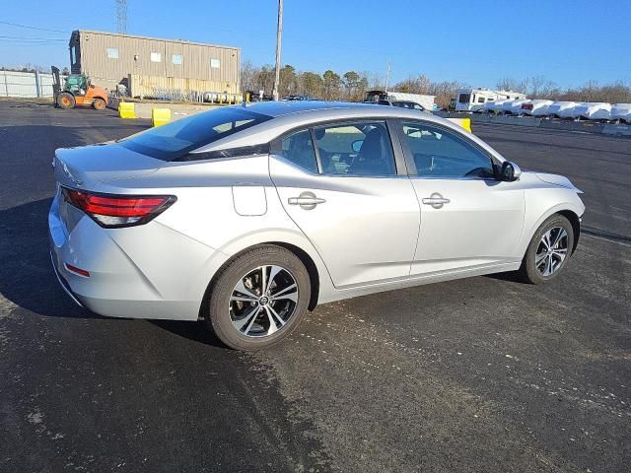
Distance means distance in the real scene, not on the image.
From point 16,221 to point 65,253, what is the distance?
11.7 feet

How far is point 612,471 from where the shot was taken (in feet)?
7.61

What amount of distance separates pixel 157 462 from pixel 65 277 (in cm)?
134

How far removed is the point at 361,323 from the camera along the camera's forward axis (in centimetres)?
372

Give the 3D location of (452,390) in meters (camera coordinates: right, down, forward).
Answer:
(0.84, 0.95, 2.92)

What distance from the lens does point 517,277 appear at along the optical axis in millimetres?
4828

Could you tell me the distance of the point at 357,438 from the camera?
2457mm

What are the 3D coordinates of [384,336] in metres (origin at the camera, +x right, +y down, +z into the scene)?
(0.51, 0.75, 3.54)

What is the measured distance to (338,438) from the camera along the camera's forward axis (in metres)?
2.45

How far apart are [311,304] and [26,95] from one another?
54.5 m

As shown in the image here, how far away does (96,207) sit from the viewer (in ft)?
8.84

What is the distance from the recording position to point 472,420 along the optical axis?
265 centimetres

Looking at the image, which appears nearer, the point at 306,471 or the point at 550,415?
the point at 306,471

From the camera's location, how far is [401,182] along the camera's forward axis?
3.58 meters

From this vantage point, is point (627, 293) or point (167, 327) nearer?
point (167, 327)

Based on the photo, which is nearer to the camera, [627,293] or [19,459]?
[19,459]

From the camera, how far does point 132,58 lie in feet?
170

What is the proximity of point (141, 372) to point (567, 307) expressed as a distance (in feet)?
12.0

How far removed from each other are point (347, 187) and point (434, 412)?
5.06ft

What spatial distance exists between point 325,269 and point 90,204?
60.7 inches

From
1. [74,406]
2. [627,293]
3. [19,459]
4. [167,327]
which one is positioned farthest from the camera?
[627,293]

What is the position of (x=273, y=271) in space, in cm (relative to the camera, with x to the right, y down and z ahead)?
(-28, 23, 312)

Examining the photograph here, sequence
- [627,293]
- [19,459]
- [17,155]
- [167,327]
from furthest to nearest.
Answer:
[17,155]
[627,293]
[167,327]
[19,459]
